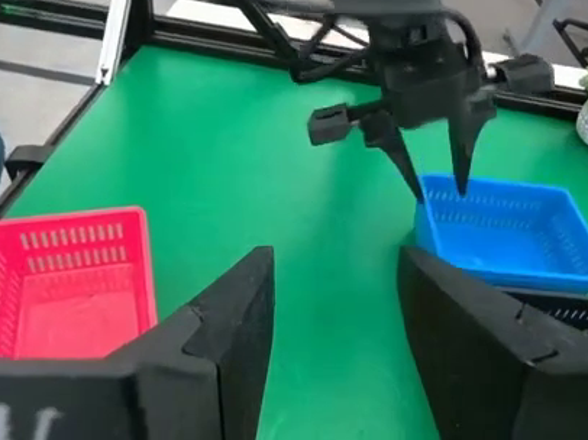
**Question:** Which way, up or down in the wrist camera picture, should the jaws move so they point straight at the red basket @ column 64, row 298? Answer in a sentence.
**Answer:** In this camera frame, the fingers aim at the red basket @ column 64, row 298 once they move down.

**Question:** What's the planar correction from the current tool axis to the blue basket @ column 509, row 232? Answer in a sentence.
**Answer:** In the gripper's own frame, pointing the fingers straight at the blue basket @ column 509, row 232 calls for a shift of 212 mm right and 157 mm down.

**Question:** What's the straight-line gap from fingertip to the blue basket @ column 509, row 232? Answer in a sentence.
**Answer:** The separation between the fingertips and the blue basket @ column 509, row 232 measures 427 mm.

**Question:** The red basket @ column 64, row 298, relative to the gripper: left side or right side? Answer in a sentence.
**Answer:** The side of the gripper that the red basket @ column 64, row 298 is on is the left.

